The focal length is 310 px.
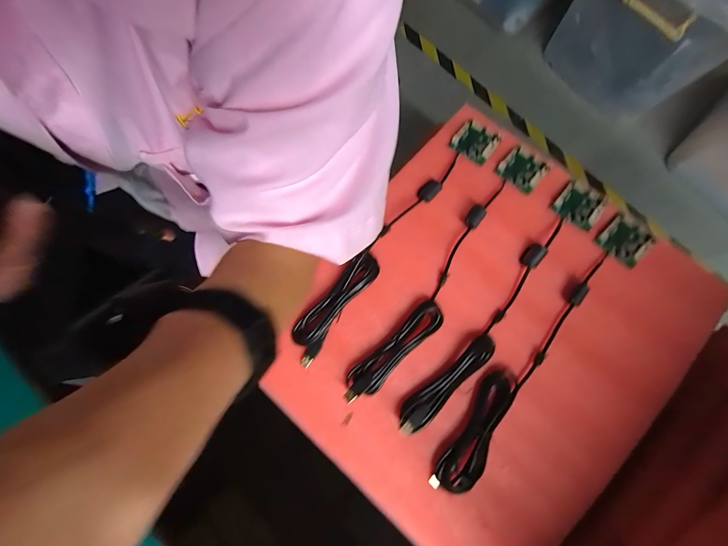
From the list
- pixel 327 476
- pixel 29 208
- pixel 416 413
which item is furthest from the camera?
pixel 327 476

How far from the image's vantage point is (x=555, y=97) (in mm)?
1078

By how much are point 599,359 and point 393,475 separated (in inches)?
11.75

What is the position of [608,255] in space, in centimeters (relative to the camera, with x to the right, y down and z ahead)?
(32.3, -2.3, 40.8)

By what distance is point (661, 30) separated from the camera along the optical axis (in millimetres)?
778

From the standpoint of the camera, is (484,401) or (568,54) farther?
(568,54)

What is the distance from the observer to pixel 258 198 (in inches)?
7.15

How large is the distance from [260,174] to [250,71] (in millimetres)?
49

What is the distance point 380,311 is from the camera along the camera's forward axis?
0.405 meters

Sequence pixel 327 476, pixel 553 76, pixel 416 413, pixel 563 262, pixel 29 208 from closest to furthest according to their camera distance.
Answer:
pixel 29 208 < pixel 416 413 < pixel 563 262 < pixel 327 476 < pixel 553 76

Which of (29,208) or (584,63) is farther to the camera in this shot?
(584,63)

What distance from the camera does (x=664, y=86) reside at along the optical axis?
0.839 m

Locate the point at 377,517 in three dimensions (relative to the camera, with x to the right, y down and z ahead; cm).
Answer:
(3.7, 69.3, 87.5)

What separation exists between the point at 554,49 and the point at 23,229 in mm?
1392

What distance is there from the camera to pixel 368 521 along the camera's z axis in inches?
34.12

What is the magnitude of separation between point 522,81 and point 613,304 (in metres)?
1.069

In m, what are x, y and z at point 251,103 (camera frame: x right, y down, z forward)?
(-0.054, -0.082, 0.149)

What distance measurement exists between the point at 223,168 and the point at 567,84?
4.254ft

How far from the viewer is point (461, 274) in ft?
1.339

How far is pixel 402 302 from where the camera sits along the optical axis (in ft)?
1.332

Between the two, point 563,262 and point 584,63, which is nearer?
point 563,262

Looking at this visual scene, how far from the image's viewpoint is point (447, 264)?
1.339 feet
